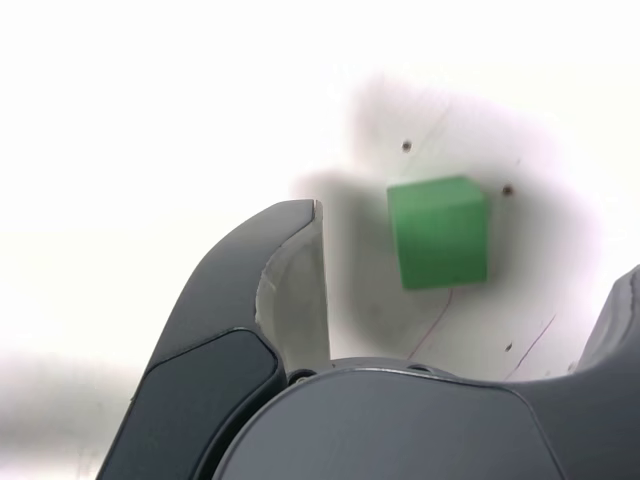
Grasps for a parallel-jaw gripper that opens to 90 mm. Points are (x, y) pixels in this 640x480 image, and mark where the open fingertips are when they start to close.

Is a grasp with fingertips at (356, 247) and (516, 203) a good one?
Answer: Yes

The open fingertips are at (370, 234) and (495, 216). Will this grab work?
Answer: Yes

